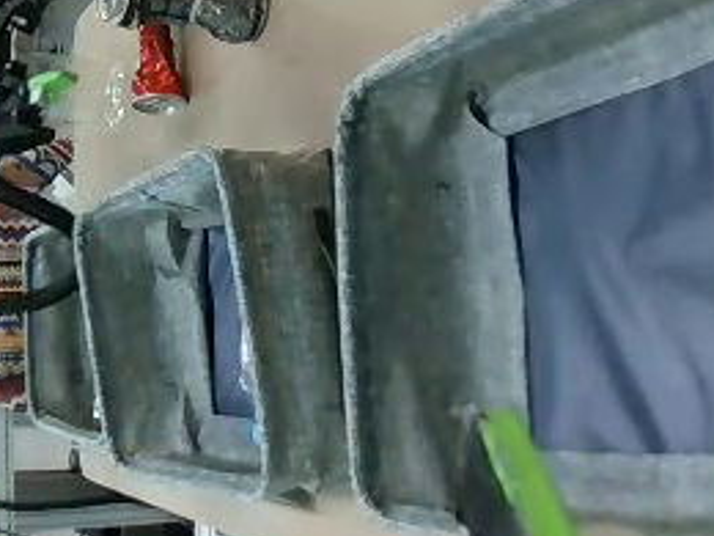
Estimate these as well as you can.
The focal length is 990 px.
When pixel (72, 419) and pixel (284, 248) are compared by distance to the camera, the closer is pixel (284, 248).
In the real scene, pixel (59, 399) and pixel (234, 476) are separated by 50.7 cm, point to point.
Measured in 3D, the distance from pixel (20, 520) to pixel (284, 248) is 193.6 cm.
